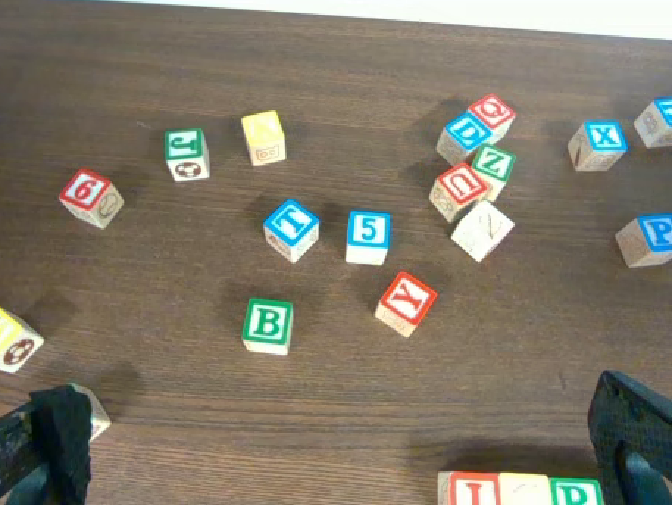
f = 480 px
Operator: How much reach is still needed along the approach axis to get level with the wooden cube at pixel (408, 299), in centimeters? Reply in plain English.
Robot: The axial distance from the jaws to the wooden cube at pixel (408, 299) is 21.1 cm.
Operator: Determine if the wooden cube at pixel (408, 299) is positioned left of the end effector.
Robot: no
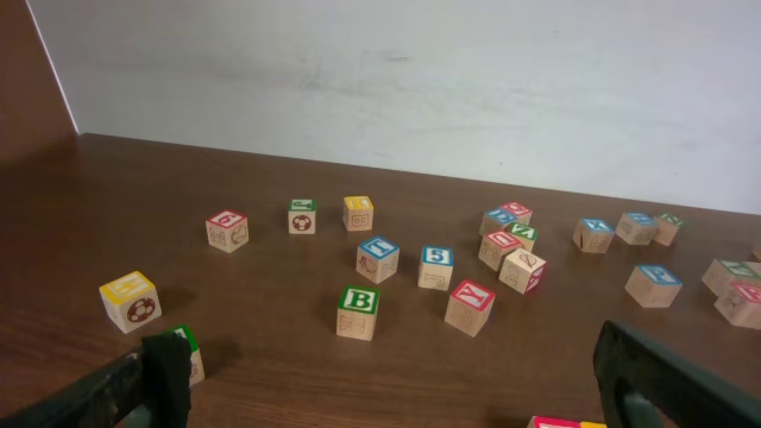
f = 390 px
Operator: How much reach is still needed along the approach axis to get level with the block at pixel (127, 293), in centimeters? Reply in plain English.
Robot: The axial distance from the jaws to the block at pixel (127, 293) is 16.8 cm.
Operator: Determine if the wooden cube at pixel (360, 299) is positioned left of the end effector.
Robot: yes
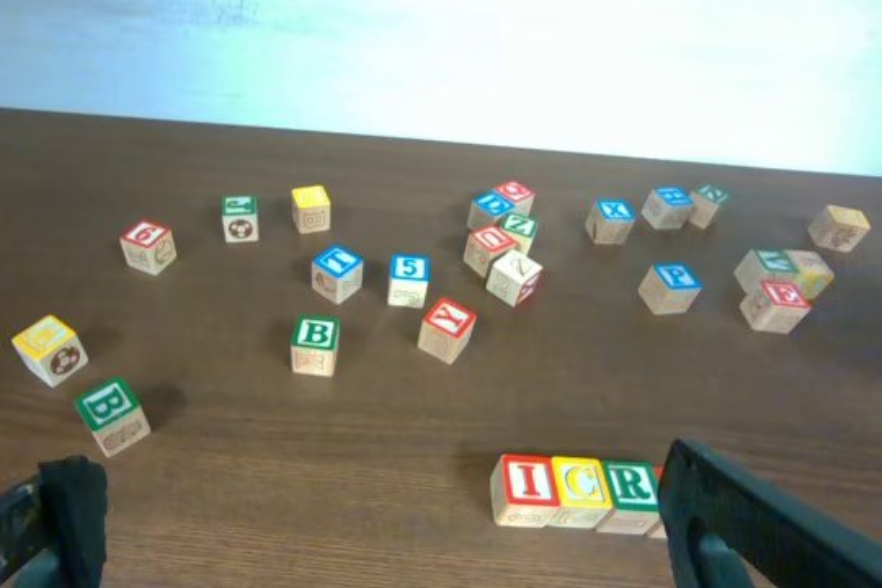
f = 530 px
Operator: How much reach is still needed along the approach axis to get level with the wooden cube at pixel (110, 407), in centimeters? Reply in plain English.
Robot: The axial distance from the jaws to the wooden cube at pixel (110, 407) is 18.6 cm.
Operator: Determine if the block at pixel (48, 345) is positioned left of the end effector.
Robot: yes
